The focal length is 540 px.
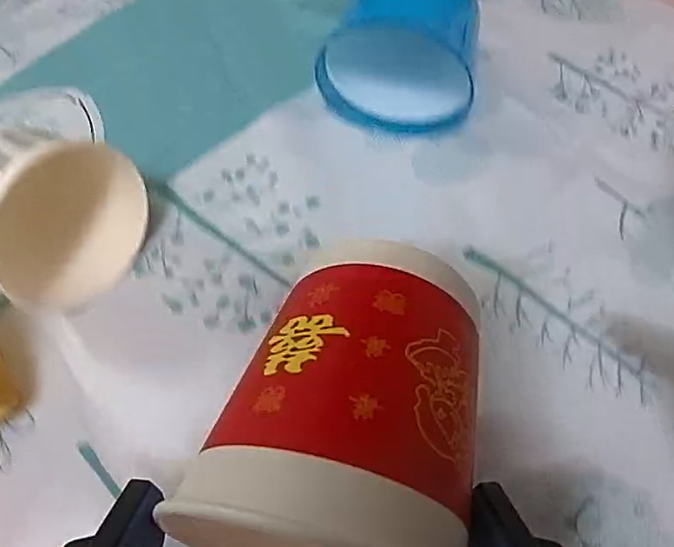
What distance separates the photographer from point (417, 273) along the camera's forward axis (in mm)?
124

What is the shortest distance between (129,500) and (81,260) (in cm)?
14.8

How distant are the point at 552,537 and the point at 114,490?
0.157m

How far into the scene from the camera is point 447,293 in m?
0.125

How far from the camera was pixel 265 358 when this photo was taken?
0.113m

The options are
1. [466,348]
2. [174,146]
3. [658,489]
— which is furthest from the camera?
[174,146]

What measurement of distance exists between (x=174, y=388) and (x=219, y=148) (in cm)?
13.1

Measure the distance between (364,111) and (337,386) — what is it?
0.196m

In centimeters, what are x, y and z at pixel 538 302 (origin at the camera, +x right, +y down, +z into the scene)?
(8.0, 1.0, 20.2)

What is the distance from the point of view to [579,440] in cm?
17.0

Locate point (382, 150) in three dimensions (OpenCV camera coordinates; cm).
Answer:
(2.2, -6.0, 25.4)

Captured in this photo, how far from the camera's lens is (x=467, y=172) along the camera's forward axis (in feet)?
0.799

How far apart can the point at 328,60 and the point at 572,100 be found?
0.461 ft

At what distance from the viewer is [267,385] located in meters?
0.103

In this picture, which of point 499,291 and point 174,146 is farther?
point 174,146

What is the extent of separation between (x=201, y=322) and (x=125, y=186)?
6.7cm

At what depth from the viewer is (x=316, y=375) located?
0.332ft

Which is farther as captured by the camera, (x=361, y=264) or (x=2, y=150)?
(x=2, y=150)

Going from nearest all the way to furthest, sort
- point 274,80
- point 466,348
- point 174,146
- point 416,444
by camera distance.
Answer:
1. point 416,444
2. point 466,348
3. point 174,146
4. point 274,80

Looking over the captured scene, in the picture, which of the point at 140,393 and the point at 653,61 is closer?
the point at 140,393

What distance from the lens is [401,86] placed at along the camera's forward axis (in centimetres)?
25.6

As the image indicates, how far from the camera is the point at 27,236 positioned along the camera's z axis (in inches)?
7.36

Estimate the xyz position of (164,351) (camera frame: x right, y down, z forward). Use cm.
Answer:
(-6.8, 3.0, 20.2)
